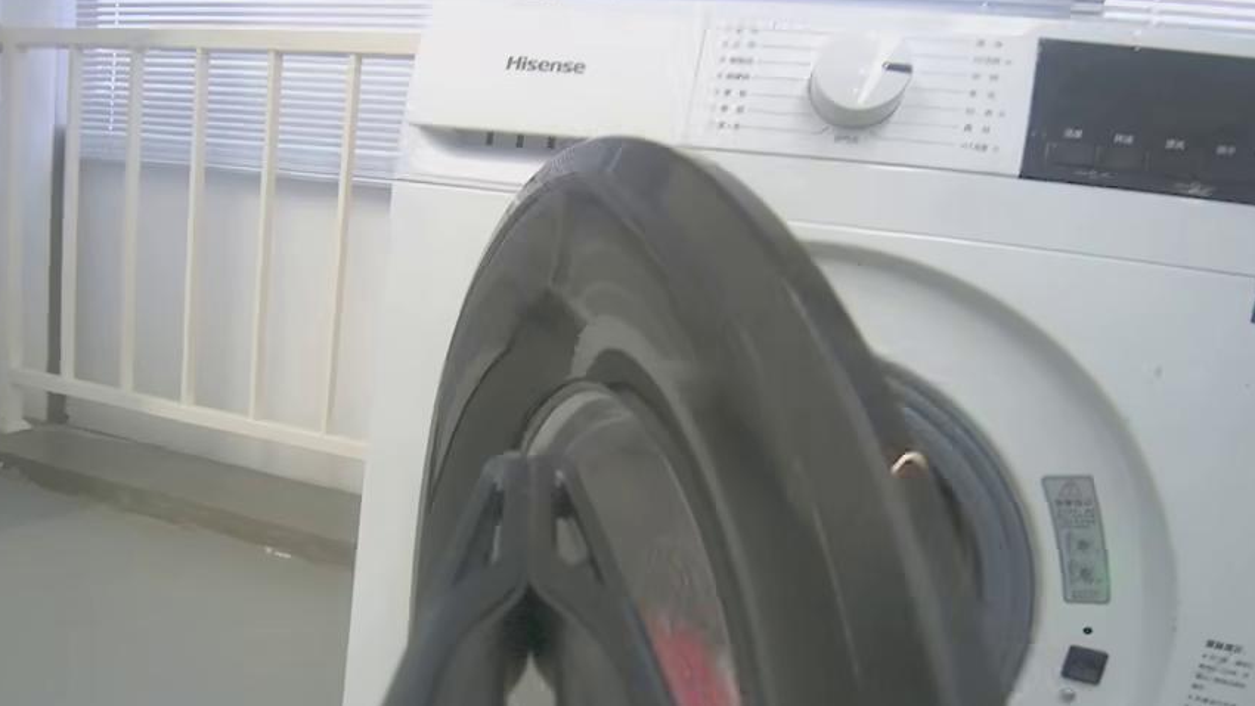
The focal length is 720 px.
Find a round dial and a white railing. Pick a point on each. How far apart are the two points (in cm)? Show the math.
Round dial: at (864, 67), depth ≈ 39.6 cm
White railing: at (273, 42), depth ≈ 130.9 cm
Offset across the image ≈ 82.5 cm
Depth offset = 130.9 - 39.6 = 91.3 cm
Total distance = √(offset across the image² + depth offset²) = √(82.5² + 91.3²) = 123.1 cm
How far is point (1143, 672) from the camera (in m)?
0.424
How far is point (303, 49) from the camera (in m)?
1.302
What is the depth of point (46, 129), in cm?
153.6
